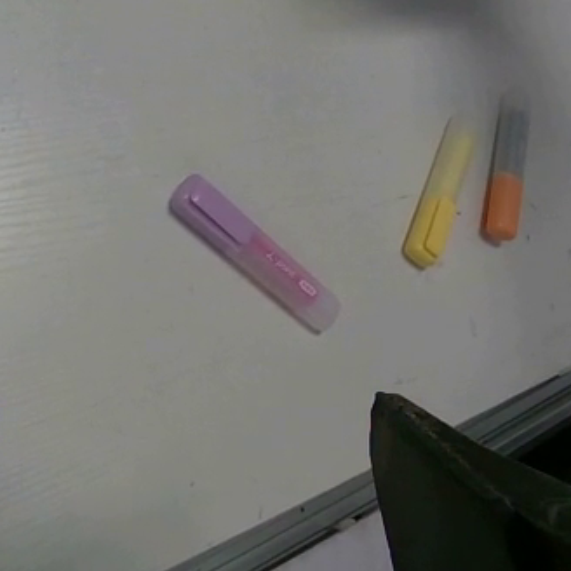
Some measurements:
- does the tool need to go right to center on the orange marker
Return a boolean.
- True
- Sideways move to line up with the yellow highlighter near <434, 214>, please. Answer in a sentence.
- That's 153 mm right.
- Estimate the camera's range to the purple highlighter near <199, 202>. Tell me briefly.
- Somewhere near 352 mm.
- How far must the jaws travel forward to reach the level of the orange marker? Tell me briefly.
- Approximately 314 mm.
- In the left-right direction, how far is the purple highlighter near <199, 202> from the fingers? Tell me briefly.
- Should be 2 mm right.
